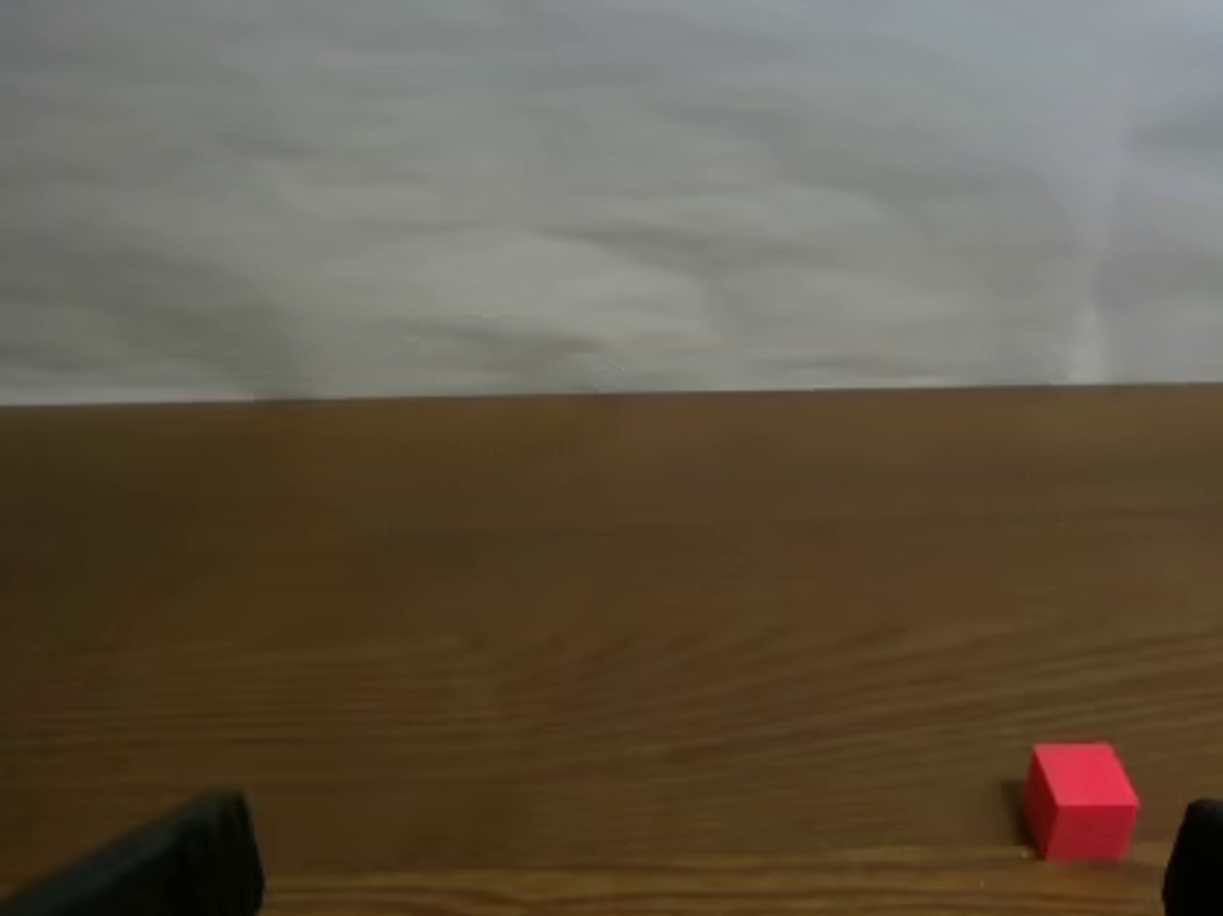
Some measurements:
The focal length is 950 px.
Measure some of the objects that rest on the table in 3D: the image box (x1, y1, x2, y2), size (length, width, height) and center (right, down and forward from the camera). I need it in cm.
1. red cube: [1025, 744, 1138, 861]; [2.8, 2.4, 2.7]; [15.1, 11.4, 29.1] cm

